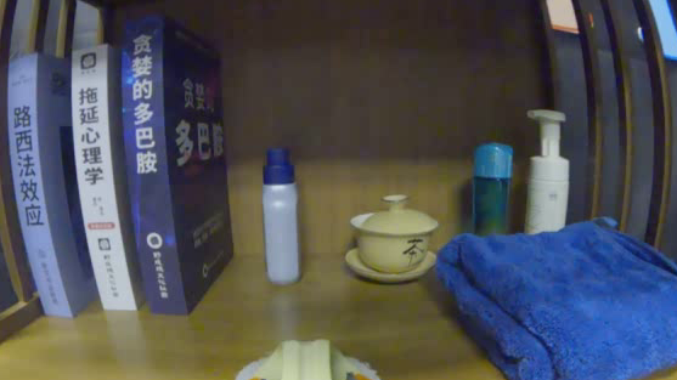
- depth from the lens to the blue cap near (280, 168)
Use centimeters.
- 35.0 cm
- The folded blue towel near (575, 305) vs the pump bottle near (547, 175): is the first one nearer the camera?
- yes
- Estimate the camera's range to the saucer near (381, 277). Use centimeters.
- 34.5 cm
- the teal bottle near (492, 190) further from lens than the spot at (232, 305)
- yes
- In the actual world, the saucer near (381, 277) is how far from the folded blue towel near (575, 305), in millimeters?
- 188 mm
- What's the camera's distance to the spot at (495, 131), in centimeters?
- 45.4 cm
